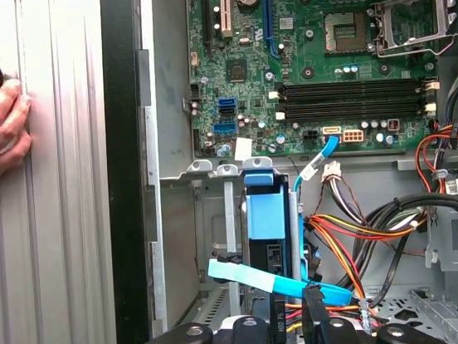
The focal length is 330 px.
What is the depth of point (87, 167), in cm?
37.1
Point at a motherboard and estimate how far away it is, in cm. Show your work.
Pixel: (294, 69)
Edges: (190, 66), (435, 63)
Size in the image = √((435 - 190)² + (66 - 63)²) = 245 px
Physical size ≈ 25.1 cm
Depth = focal length · physical size / size in the image = 330 · 25.1 / 245 = 33.8 cm
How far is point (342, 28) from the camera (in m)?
0.333
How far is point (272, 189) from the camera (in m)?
0.197
